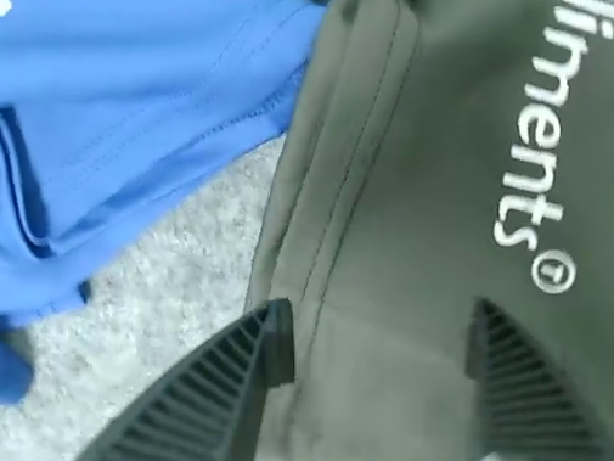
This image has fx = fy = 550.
The camera's distance to the spot at x=607, y=82 comes out to 17.2 cm.
Measured from the camera, the spot at x=292, y=83 is 15.9 cm away.
The scene depth at the spot at x=38, y=299 is 18.5 cm.
